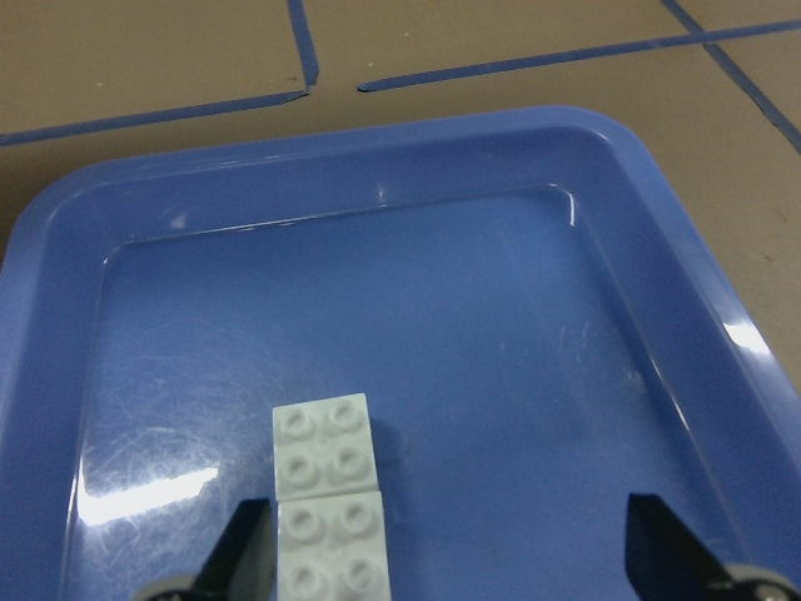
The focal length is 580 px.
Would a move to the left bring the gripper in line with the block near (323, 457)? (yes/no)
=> yes
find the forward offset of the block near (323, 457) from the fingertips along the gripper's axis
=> 29 mm
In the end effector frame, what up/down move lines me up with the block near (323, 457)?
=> up by 5 mm
